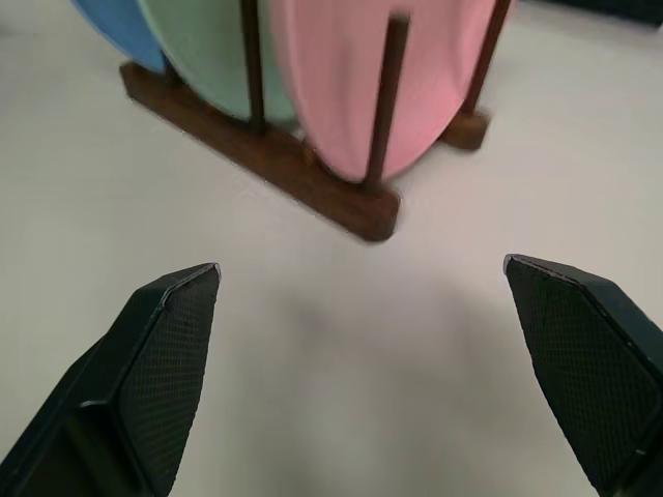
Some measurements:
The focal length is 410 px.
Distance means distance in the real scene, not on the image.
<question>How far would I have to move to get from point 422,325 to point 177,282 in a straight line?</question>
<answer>Somewhere around 11.0 cm.</answer>
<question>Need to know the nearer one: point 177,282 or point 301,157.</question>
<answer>Point 177,282 is closer to the camera.</answer>
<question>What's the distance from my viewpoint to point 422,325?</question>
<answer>16.3 cm from the camera.</answer>
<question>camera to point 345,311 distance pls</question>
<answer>It's roughly 17.1 cm from the lens.</answer>
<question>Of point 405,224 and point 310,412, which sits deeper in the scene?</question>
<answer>The more distant is point 405,224.</answer>
